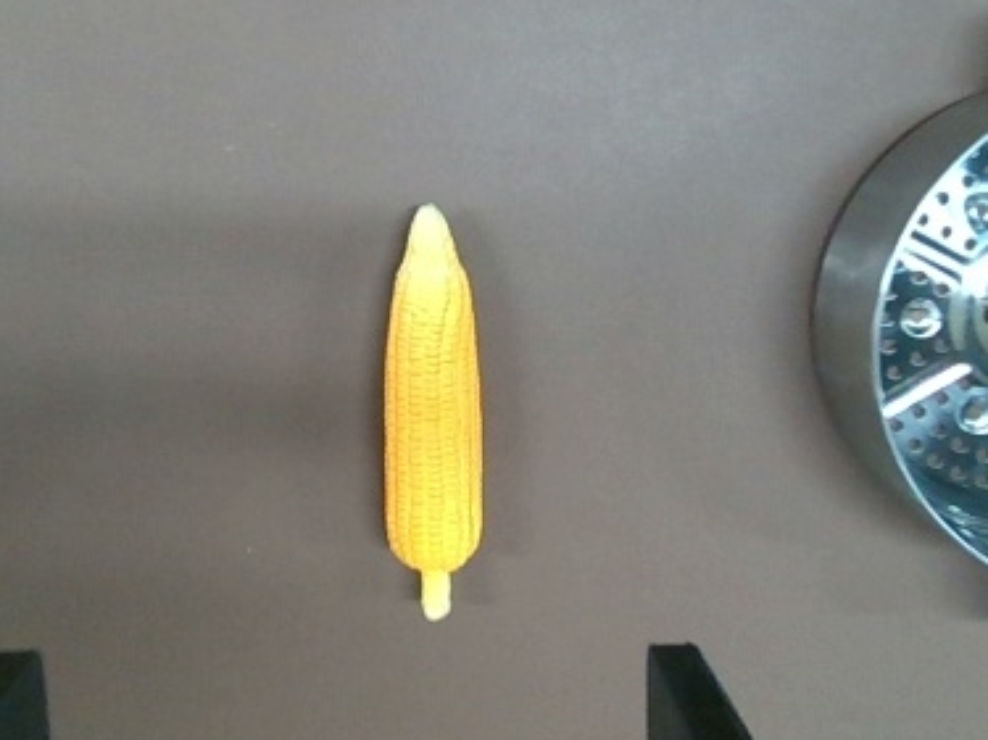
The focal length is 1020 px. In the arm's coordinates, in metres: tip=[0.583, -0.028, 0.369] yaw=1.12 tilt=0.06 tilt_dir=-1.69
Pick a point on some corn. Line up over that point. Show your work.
Corn: at (436, 406)
Spot straight below the gripper: (428, 325)
Error right in the image ≈ 0.003 m
Error up in the image ≈ -0.039 m
Image right, in the arm's axes = (cos(yaw), sin(yaw)) = (cos(1.12), sin(1.12)) = (0.436, 0.900)
Image up, in the arm's axes = (-sin(yaw), cos(yaw)) = (-0.900, 0.436)
Move = error right · image right + error up · image up = 0.003 · (0.436, 0.900) + (-0.039) · (-0.900, 0.436) = (0.036, -0.014) m
Target = tip + move = (0.583, -0.028) + (0.036, -0.014) = (0.619, -0.042) m
Length of the move = √(0.036² + (-0.014)²) = 0.039 m
Already lined up (within 0.02 m)? 0.039 ≥ 0.02, so no
